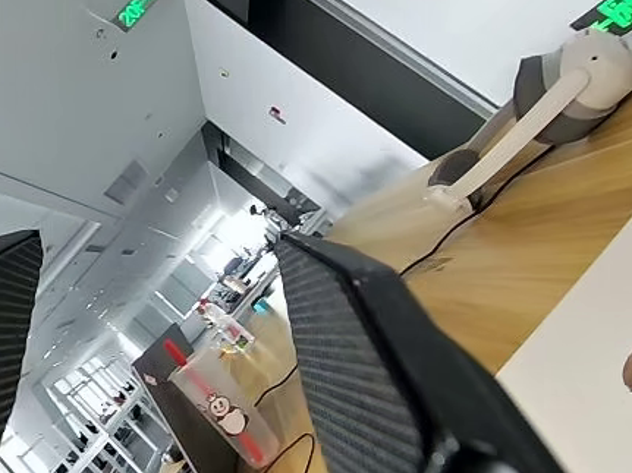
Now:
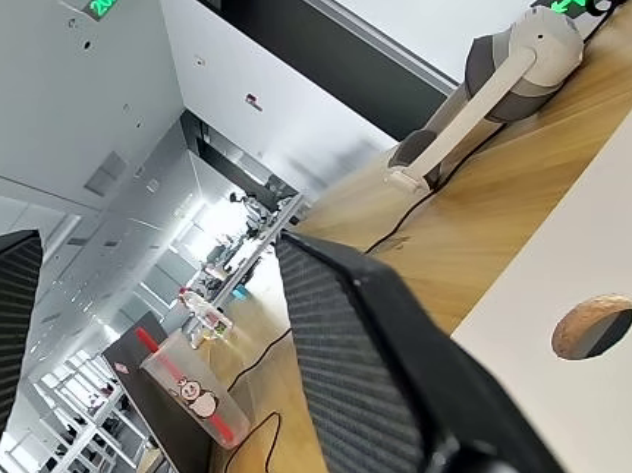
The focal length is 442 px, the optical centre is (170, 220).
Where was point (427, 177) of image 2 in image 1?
[470, 198]
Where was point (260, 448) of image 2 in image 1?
[292, 470]
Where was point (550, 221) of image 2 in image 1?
[612, 249]
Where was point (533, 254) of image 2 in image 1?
[594, 282]
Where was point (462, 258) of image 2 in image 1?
[513, 283]
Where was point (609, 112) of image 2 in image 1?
out of view
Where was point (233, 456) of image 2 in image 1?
out of view
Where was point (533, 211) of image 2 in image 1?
[590, 238]
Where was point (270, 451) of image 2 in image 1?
out of view
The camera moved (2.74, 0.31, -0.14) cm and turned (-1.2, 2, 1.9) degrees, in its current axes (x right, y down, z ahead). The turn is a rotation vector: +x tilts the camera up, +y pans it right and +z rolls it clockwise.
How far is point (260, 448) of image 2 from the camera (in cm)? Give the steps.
Match in image 1: (292, 470)
Lens distortion: small
Corrected for the turn = (292, 470) rotated by (1.2, -2, -1.9) degrees = (282, 452)
Shift in x = 282 - 260 = 22 px
Pixels from centre = 282 - 170 = 112 px
Depth = (focal length * move right - pixels from centre * move ahead) / shift = (442 * 2.74 - 112 * (-0.14)) / 22 = (1211.08 - (-15.68)) / 22 = 1226.76 / 22 = 55.8 cm
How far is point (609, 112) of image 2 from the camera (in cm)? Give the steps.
Match in image 1: out of view, so can't triangulate
Depth by eye: about 41.1 cm
